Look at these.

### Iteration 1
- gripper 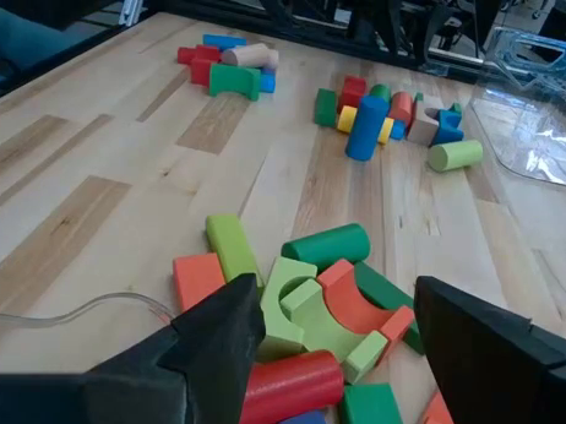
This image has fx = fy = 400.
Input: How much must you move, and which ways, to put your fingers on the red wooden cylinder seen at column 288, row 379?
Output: left 2 centimeters, down 9 centimeters, forward 6 centimeters

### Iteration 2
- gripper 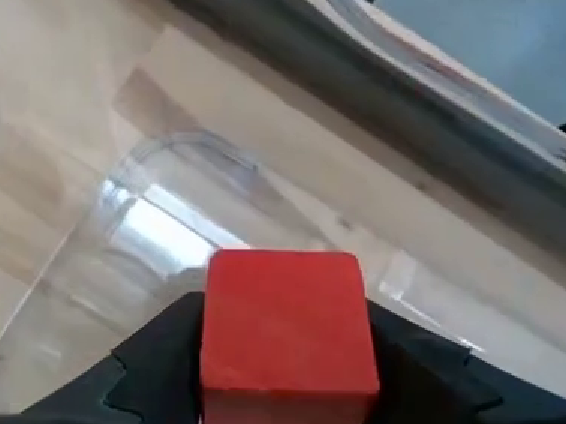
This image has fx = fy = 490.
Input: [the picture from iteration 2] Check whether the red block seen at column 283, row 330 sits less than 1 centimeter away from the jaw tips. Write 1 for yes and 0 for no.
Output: 0
